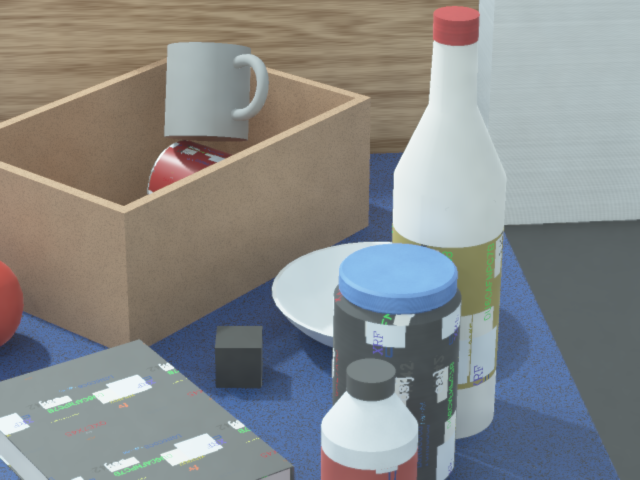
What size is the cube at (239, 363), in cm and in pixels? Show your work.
True span: about 4.6 cm
Endpoints: (239, 326), (239, 387)
Apparent span = 387 - 326 = 61 px
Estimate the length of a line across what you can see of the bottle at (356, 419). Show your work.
True span: about 5.6 cm
Endpoints: (323, 419), (414, 419)
Apparent span = 414 - 323 = 91 px
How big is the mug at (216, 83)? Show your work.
True span: about 8.2 cm
Endpoints: (215, 141), (218, 43)
Apparent span = sqrt((218 - 215)^2 + (141 - 43)^2) = 98 px
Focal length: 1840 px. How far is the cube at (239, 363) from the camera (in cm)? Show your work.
Distance = focal length * true span / apparent span = 1840 * 4.6 / 61 = 138.8 cm
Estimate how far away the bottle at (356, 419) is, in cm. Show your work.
Distance = focal length * true span / apparent span = 1840 * 5.6 / 91 = 113.2 cm
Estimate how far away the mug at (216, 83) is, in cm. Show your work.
Distance = focal length * true span / apparent span = 1840 * 8.2 / 98 = 154.0 cm
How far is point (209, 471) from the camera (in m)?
1.21
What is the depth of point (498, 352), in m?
1.41
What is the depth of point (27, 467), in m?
1.24
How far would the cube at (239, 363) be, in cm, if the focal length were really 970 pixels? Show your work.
Distance = focal length * true span / apparent span = 970 * 4.6 / 61 = 73.1 cm
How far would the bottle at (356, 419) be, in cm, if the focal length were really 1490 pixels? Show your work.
Distance = focal length * true span / apparent span = 1490 * 5.6 / 91 = 91.7 cm
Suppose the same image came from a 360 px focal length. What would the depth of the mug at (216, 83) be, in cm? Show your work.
Distance = focal length * true span / apparent span = 360 * 8.2 / 98 = 30.1 cm
